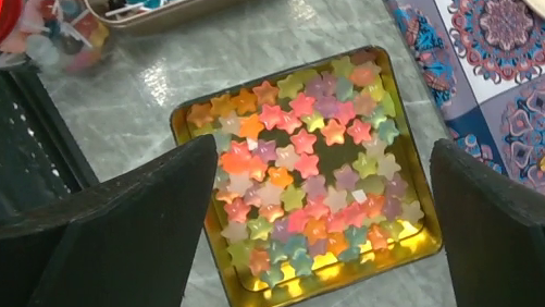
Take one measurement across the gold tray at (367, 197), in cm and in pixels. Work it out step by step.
Actual size ≈ 17.8 cm
Edges: (274, 74), (343, 285)
Apparent size = √((343 − 274)² + (285 − 74)²) = 222 px
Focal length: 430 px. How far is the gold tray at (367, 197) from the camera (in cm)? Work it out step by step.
Distance from the camera = focal length × actual size / apparent size = 430 × 17.8 / 222 = 34.5 cm
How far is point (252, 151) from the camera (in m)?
0.361
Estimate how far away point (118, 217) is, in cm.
8.6
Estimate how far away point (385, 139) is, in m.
0.368
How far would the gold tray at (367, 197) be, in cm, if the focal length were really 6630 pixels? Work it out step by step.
Distance from the camera = focal length × actual size / apparent size = 6630 × 17.8 / 222 = 531.6 cm
